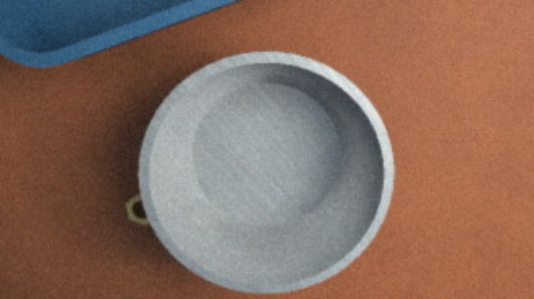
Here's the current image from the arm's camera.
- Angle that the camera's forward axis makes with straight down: 15°
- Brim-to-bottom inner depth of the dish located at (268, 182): 0.03 m
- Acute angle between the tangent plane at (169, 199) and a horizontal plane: 74°
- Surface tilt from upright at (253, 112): 90°
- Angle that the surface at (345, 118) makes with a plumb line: 28°
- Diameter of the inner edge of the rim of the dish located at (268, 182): 0.09 m
